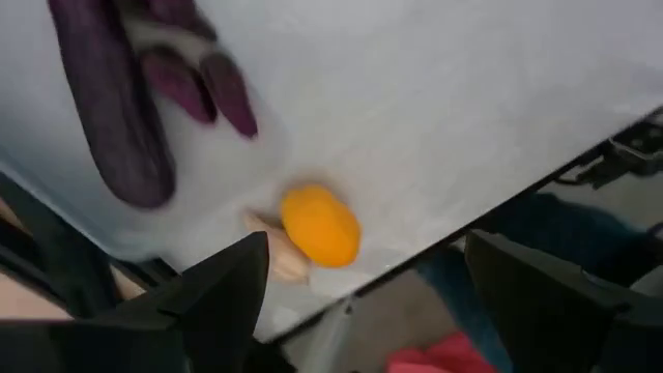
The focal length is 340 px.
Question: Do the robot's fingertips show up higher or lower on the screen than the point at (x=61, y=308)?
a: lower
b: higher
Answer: b: higher

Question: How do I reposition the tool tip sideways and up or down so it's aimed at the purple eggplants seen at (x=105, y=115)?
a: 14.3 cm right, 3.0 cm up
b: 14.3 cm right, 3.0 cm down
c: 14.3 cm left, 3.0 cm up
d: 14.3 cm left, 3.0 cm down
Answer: c: 14.3 cm left, 3.0 cm up

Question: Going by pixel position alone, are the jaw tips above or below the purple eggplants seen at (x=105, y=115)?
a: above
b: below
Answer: b: below

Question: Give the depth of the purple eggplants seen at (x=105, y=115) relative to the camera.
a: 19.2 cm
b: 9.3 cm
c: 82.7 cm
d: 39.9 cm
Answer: a: 19.2 cm

